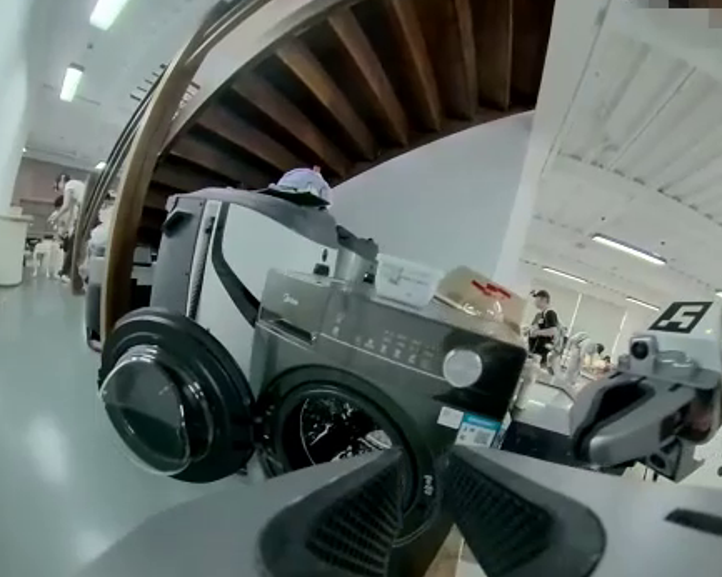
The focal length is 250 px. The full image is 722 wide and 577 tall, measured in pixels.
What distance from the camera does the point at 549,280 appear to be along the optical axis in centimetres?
485.2

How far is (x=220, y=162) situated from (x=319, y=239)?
4.138 feet

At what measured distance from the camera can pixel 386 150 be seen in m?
2.015

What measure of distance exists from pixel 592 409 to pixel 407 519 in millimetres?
522

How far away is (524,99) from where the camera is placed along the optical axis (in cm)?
148.3

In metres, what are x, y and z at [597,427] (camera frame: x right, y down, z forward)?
(0.151, 0.090, 0.103)

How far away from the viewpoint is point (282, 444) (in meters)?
0.589

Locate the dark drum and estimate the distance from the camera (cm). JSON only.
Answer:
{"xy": [322, 427], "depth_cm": 84.7}

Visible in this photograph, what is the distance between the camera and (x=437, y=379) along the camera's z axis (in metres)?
0.402

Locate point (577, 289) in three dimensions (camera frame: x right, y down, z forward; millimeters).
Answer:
(4995, -106, 4529)

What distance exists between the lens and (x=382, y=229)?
6.740ft

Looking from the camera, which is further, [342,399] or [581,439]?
[342,399]

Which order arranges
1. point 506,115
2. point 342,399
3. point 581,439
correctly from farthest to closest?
point 506,115 → point 342,399 → point 581,439

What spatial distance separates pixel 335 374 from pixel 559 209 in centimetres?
399.1

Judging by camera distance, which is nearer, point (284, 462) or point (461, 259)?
point (284, 462)

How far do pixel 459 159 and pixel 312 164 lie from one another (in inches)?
46.28

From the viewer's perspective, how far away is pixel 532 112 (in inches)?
60.71

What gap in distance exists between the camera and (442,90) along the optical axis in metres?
1.510
